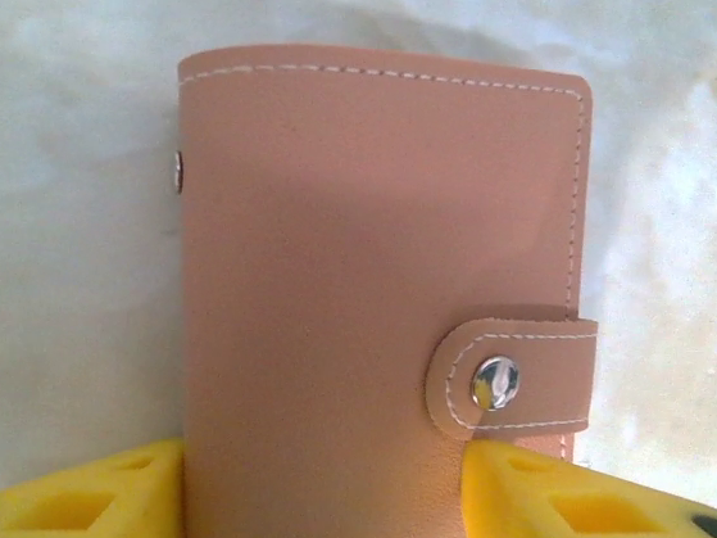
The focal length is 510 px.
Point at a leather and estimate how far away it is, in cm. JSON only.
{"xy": [381, 198], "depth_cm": 7.6}
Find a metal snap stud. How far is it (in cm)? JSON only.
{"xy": [495, 383], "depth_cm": 8.2}
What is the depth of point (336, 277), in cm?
7.6
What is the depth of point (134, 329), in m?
0.09
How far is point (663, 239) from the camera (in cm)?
12.6
